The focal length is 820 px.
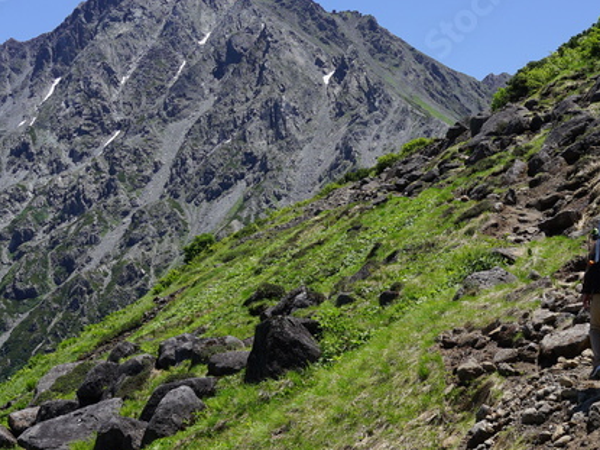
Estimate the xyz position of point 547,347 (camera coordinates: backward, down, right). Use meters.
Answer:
(-12.96, 1.99, 3.99)

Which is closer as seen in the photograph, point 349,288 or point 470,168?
point 349,288

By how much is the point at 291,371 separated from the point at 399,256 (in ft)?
22.4

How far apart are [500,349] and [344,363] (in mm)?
5313

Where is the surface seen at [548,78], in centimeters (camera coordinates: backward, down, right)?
(-4254, -744, 1283)

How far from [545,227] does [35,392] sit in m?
23.6

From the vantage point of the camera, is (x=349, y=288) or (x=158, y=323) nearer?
(x=349, y=288)

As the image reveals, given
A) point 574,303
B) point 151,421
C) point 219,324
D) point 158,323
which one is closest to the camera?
point 574,303

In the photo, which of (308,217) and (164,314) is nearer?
(164,314)

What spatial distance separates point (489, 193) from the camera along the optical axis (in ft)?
93.4

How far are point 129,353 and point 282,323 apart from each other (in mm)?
12712

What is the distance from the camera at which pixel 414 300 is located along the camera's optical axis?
68.0 feet

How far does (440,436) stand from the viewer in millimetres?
12809

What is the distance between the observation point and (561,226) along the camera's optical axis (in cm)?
2144

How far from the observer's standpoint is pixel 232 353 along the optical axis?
2447 centimetres

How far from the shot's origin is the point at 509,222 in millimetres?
23933

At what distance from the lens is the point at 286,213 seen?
6137cm

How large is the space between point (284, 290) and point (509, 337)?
1760cm

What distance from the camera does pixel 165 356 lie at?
89.9 feet

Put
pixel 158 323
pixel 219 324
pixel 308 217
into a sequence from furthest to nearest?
pixel 308 217, pixel 158 323, pixel 219 324

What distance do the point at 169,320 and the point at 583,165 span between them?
65.2 feet

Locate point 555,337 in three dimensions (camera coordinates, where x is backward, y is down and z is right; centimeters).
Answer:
(-1307, 184, 416)

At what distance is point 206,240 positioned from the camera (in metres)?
66.0
